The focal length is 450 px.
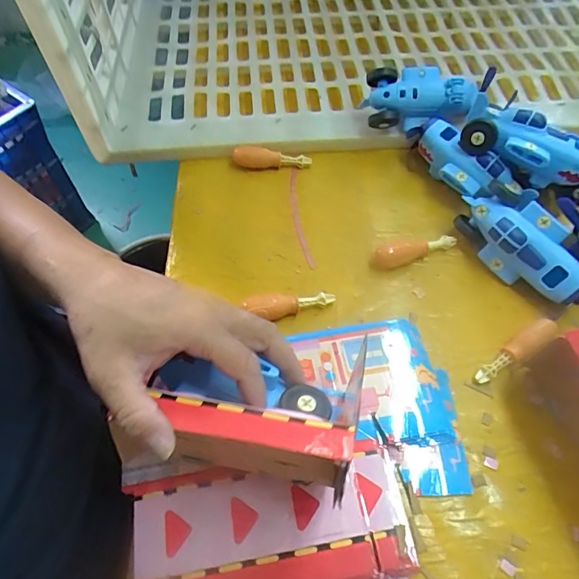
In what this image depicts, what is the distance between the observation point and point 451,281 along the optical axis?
1.577 feet

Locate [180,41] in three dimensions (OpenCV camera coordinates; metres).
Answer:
(-0.169, -0.383, 0.692)

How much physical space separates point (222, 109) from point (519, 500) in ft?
1.818

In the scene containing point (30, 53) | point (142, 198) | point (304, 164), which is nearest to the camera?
point (304, 164)

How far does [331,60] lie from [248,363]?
1.794ft

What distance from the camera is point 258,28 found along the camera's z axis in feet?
2.320

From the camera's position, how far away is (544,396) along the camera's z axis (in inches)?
16.12

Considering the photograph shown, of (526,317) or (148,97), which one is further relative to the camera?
(148,97)

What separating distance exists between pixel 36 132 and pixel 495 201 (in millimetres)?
1059

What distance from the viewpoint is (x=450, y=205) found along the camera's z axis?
20.61 inches

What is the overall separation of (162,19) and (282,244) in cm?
49.1

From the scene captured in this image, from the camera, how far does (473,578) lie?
0.341m

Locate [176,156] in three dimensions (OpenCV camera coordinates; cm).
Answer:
(-14.4, -16.9, 57.1)

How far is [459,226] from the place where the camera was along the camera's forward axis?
1.652 feet

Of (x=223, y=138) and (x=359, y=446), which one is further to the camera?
(x=223, y=138)

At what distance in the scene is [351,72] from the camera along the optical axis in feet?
2.149

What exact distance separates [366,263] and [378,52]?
37.6 centimetres

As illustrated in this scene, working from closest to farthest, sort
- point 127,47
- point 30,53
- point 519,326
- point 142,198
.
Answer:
point 519,326
point 127,47
point 142,198
point 30,53

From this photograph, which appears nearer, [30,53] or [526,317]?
[526,317]

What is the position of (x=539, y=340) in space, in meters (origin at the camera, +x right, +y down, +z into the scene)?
(0.234, 0.048, 0.419)

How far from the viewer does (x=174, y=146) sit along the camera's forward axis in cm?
56.5

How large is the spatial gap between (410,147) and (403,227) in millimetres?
125

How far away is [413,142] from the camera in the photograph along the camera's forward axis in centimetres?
56.6
